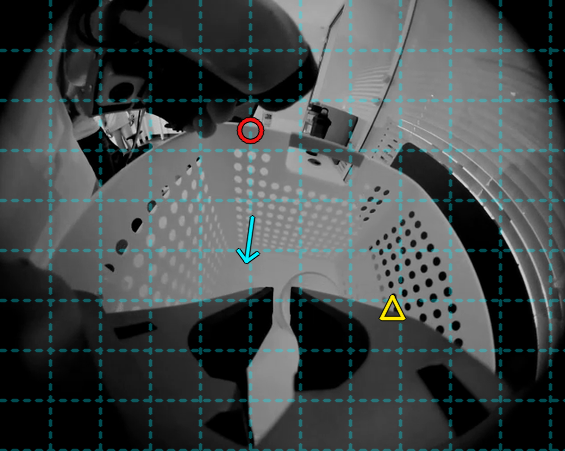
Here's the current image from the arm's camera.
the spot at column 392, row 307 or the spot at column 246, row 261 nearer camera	The spot at column 392, row 307.
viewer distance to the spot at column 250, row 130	113 millimetres.
